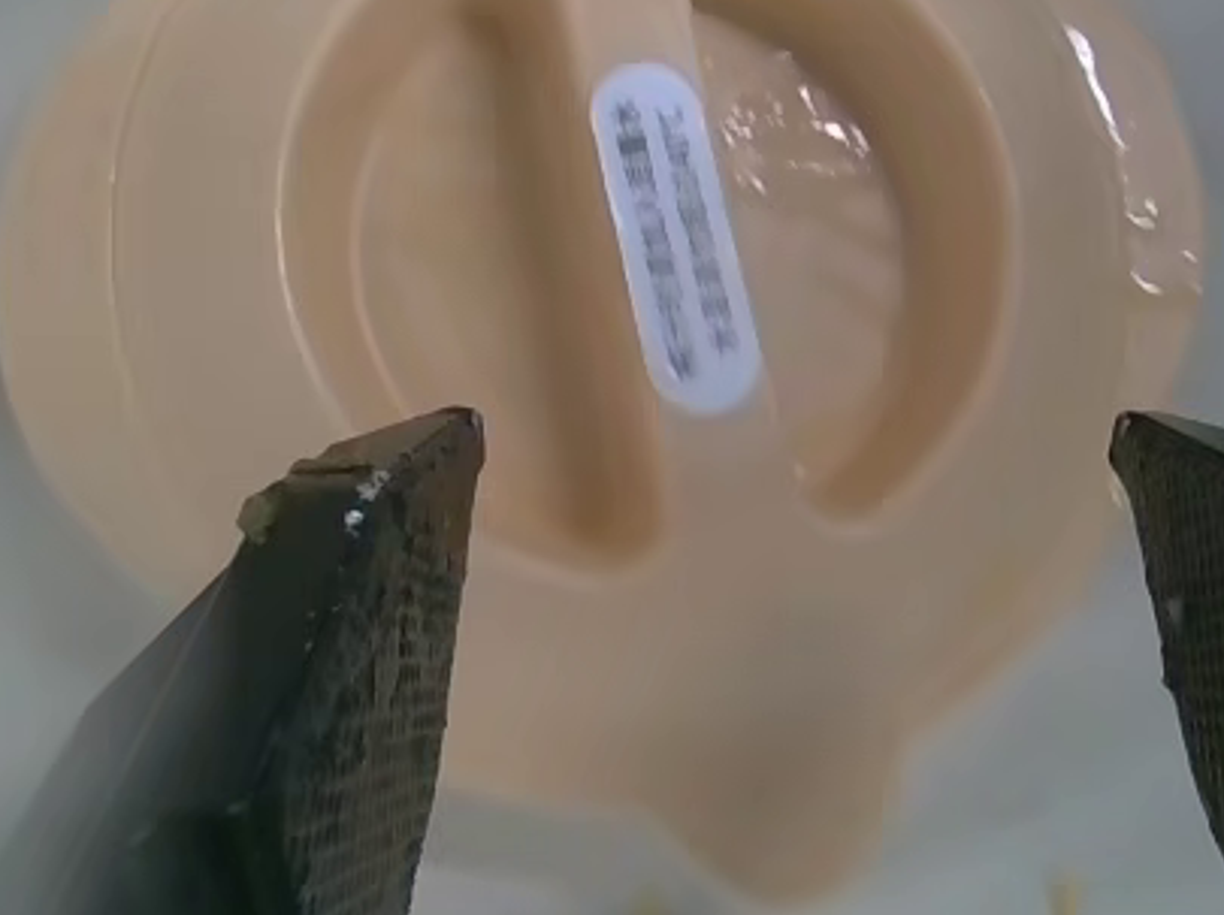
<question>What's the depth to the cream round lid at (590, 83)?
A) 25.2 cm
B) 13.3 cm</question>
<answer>B</answer>
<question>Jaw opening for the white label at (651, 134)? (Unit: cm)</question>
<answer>1.2 cm</answer>
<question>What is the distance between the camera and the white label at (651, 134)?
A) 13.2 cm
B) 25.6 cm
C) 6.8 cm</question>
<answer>A</answer>
